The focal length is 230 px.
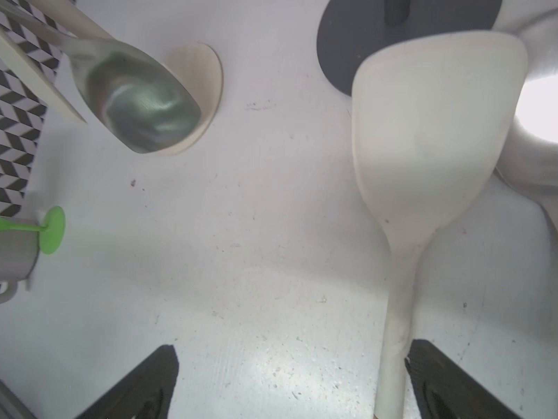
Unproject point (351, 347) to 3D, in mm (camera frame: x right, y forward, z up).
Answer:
(54, 176, -97)

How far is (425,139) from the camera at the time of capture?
0.169m

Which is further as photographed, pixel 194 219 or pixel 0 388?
pixel 0 388

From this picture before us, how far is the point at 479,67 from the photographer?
5.97 inches

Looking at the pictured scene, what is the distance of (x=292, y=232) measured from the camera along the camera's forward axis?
21.0 cm

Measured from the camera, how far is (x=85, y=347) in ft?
0.961

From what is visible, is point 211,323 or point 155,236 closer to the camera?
point 211,323

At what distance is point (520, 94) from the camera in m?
0.151

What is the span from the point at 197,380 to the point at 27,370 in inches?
13.11

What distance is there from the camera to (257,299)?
21.2 cm

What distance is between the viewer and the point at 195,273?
0.805 feet

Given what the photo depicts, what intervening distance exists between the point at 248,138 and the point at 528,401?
0.272 metres

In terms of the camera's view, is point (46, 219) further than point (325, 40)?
Yes

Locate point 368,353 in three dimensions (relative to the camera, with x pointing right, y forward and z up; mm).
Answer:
(65, 171, -99)

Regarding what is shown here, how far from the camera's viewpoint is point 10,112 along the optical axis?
0.457 metres

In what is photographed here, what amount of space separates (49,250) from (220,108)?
36.3cm

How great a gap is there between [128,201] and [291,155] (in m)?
0.234

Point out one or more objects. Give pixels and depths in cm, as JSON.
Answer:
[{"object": "spatula", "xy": [434, 126], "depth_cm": 16.5}]
